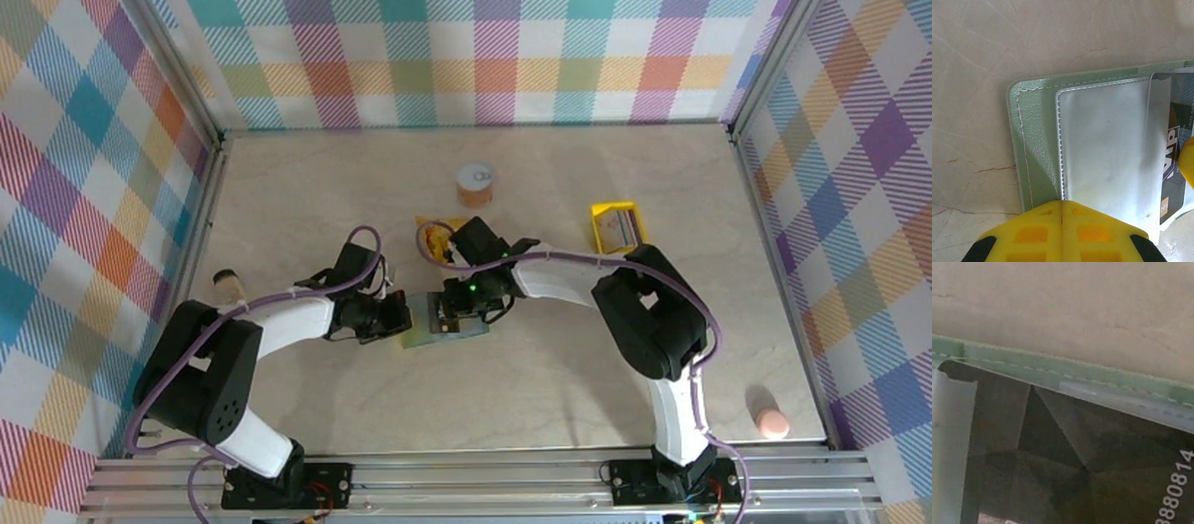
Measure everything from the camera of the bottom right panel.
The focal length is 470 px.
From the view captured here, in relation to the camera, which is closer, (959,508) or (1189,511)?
(1189,511)

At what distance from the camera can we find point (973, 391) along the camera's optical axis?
9.8 cm

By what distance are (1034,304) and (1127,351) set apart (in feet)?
0.07

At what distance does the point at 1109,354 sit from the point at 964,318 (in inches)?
1.38

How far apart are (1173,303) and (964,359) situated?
0.147 ft

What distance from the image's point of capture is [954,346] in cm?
10.4

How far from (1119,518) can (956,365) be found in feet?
0.15

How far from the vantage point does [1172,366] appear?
84 millimetres

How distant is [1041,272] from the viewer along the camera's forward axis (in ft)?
0.31

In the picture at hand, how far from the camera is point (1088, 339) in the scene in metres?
0.09

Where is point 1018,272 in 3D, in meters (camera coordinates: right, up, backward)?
(-0.009, 0.024, -0.097)

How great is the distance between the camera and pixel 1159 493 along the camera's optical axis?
0.08 meters

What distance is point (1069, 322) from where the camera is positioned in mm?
93

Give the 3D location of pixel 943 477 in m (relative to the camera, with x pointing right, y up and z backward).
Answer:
(-0.027, -0.019, -0.104)

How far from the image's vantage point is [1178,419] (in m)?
0.08

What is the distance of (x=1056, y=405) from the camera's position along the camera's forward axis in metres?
0.09

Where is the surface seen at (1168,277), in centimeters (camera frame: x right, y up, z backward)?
(1.8, 2.0, -8.4)
